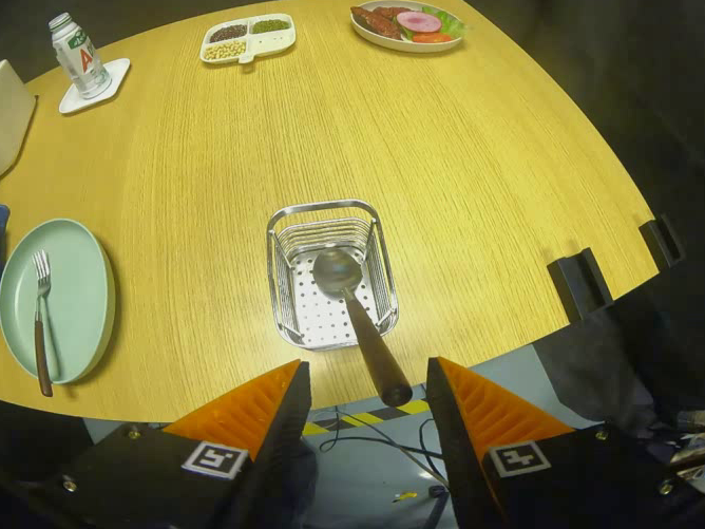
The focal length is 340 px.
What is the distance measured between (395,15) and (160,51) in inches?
17.32

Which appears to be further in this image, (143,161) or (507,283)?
(143,161)

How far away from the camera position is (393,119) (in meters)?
0.365

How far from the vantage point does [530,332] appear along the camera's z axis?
0.929 ft

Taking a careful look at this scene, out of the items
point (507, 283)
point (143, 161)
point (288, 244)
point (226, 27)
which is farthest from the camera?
point (226, 27)

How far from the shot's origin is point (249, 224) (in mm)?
320

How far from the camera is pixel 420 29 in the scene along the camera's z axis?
41.2 cm

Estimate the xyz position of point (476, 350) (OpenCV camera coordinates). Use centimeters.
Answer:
(10.8, 9.0, 28.0)

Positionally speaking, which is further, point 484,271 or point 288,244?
point 484,271

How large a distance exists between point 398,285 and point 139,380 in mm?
274

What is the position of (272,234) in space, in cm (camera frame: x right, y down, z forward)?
(-5.2, -2.1, 21.8)

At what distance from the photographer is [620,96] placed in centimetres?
34.7

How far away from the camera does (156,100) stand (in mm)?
385

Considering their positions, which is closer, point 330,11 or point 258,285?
point 258,285

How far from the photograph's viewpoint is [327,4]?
47.8 centimetres

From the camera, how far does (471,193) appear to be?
12.97 inches

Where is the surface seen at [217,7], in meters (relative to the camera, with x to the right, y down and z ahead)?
(-0.295, -0.581, 0.452)

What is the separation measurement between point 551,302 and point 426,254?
0.457ft

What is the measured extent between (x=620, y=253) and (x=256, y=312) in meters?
0.401

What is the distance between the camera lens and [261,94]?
0.387m

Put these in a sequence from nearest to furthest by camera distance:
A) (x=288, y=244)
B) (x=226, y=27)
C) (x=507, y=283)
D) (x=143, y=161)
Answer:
1. (x=288, y=244)
2. (x=507, y=283)
3. (x=143, y=161)
4. (x=226, y=27)

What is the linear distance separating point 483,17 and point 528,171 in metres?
0.501

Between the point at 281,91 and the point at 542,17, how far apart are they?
561 millimetres
